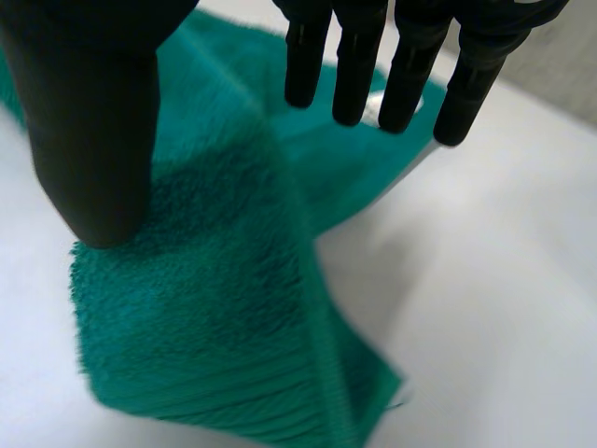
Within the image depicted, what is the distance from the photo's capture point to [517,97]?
1.655ft

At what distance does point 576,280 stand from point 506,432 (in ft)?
0.451

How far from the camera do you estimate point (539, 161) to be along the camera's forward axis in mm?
359

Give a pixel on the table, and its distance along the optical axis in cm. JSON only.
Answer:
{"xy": [494, 280], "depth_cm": 21.9}

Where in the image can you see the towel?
(205, 308)

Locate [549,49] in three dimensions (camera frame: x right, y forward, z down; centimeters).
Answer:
(34.2, 48.8, -23.1)

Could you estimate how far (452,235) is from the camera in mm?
238

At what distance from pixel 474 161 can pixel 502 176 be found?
0.086 feet

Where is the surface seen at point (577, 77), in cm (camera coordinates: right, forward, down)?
(37.4, 48.2, -19.0)

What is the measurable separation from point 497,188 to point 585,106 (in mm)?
322

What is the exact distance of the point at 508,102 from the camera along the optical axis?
0.478 metres

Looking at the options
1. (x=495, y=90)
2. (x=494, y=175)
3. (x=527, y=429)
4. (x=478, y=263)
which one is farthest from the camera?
(x=495, y=90)

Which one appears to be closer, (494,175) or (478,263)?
(478,263)

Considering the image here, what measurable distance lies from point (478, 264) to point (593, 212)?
175 millimetres

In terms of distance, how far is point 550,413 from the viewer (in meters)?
0.166

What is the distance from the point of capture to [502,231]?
0.838 feet

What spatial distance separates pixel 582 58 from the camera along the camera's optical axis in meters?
0.472

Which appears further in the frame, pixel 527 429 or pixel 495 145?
pixel 495 145

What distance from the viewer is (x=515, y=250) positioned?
24.5 cm
